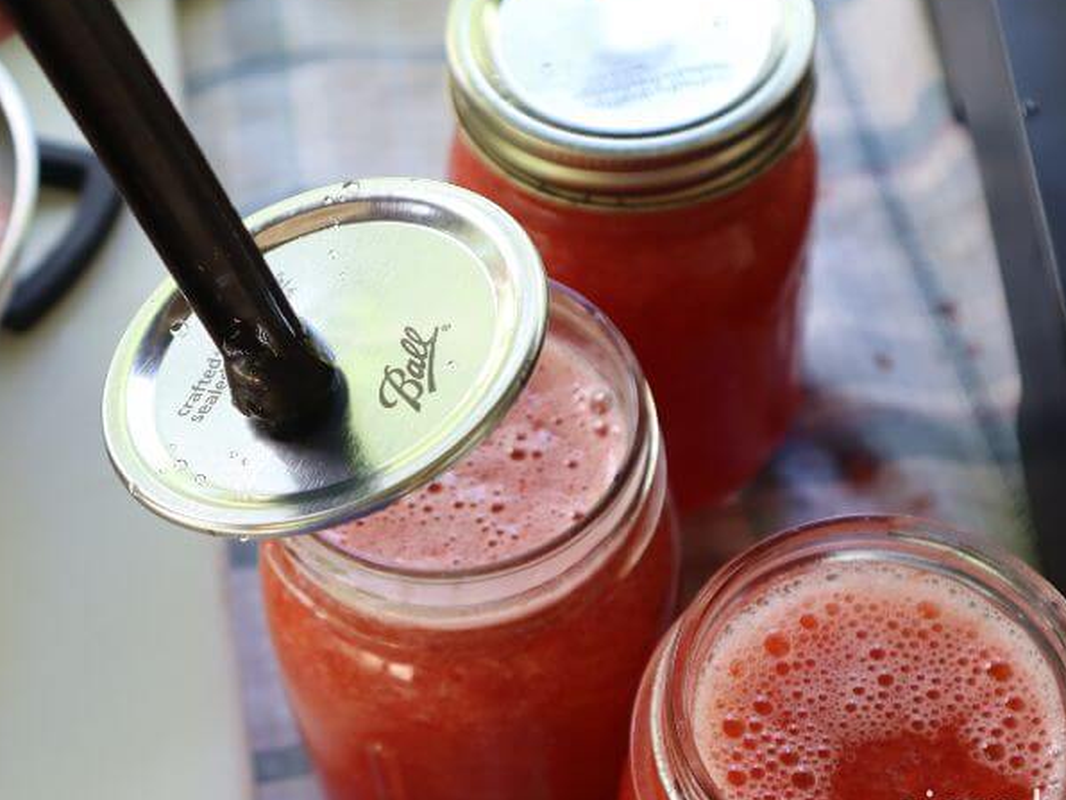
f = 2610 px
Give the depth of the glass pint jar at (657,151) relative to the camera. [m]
0.444 meters
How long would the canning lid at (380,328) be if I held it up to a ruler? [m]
0.072 meters
